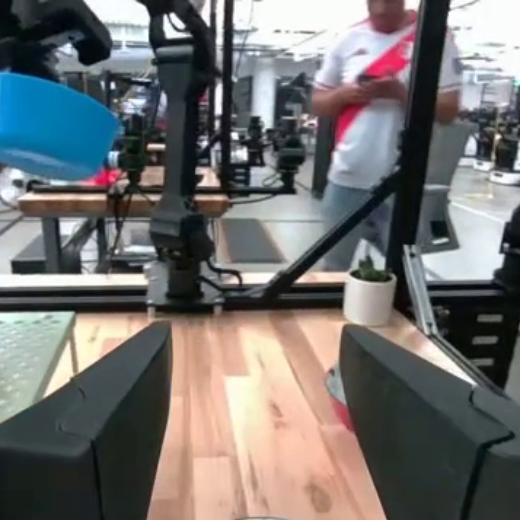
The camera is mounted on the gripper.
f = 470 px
Could you check whether the solid blue mini bowl near (45, 128) is right or left of the gripper in this image?
left
Moving the gripper 0.1 m ahead, are its fingertips carried past the solid blue mini bowl near (45, 128)? Yes or no?
no
